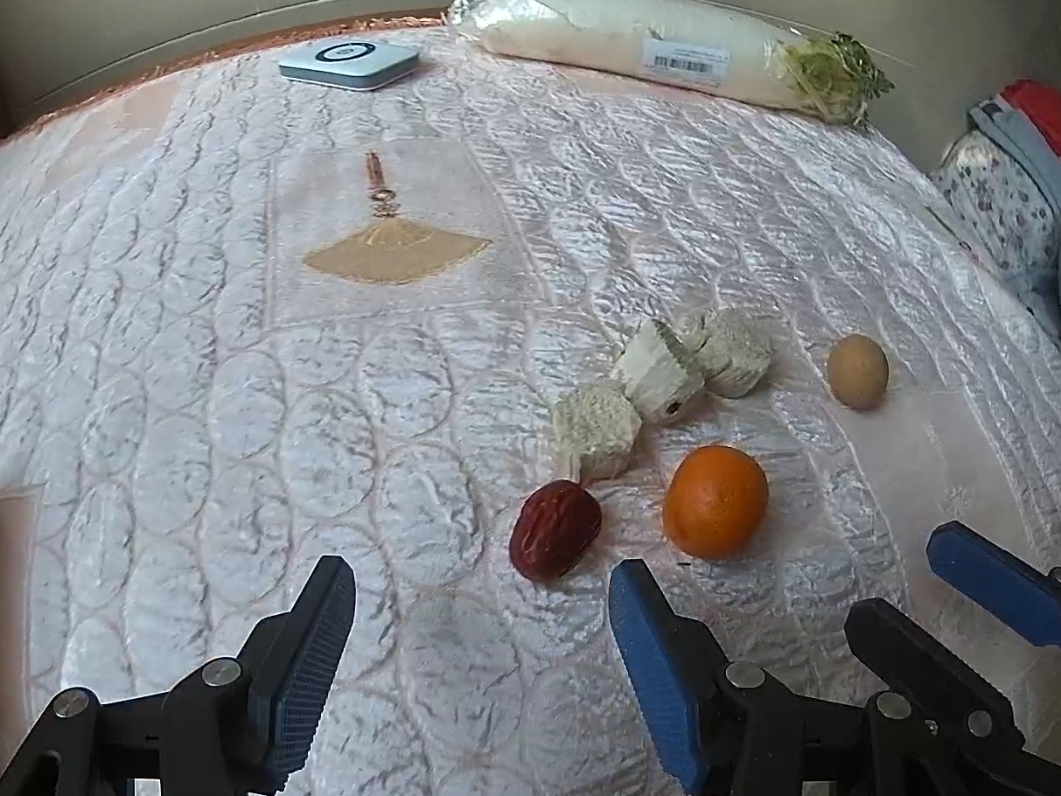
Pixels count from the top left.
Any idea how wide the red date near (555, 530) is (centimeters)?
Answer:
2.1 cm or so.
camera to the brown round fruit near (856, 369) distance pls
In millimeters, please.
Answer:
It's about 164 mm away.
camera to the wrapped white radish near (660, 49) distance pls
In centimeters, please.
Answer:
About 27.2 cm from the camera.
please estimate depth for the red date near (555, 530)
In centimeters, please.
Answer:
About 13.4 cm from the camera.
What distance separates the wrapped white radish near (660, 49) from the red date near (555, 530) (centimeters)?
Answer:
Straight line: 33.0 cm.
